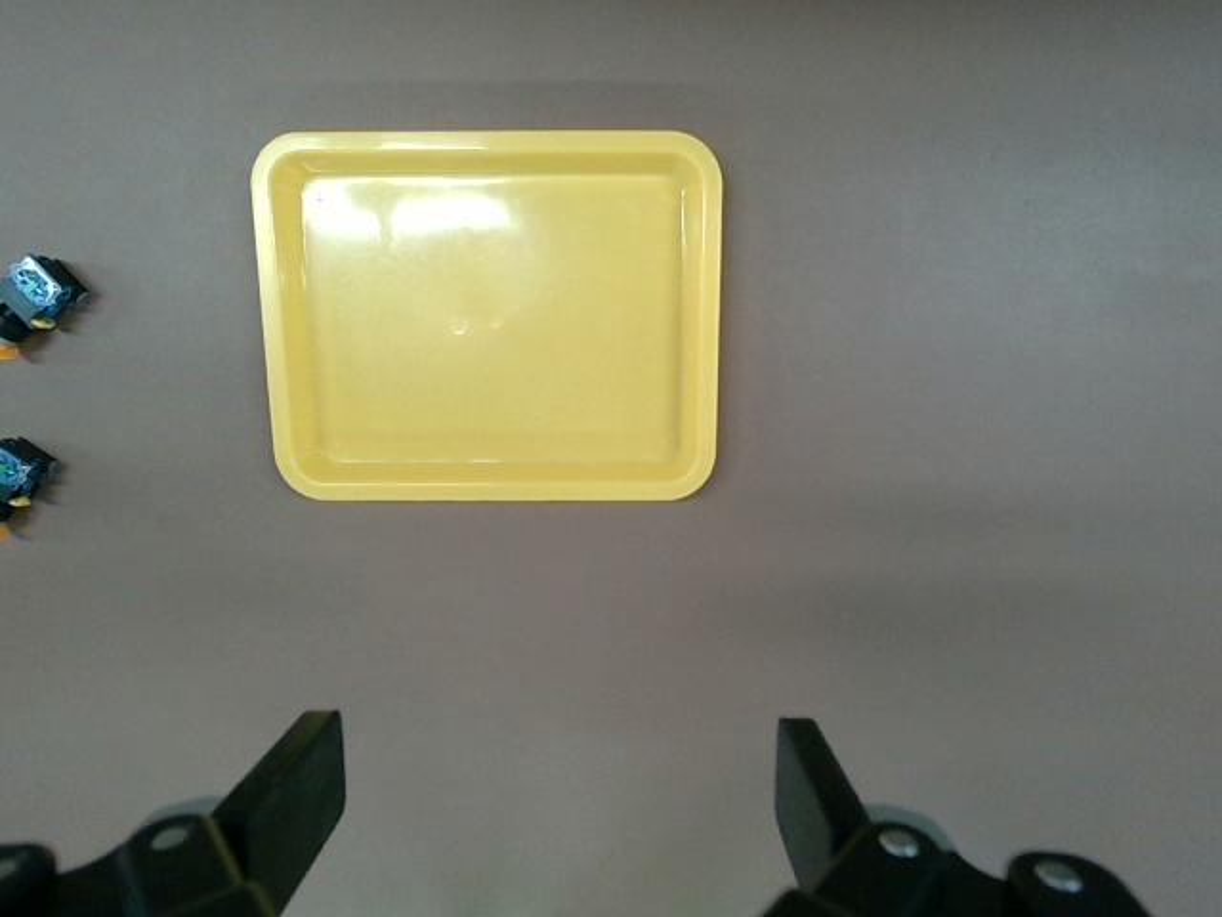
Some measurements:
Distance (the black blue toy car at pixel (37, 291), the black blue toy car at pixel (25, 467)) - 136 mm
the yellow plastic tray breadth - 337 mm
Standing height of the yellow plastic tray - 24 mm
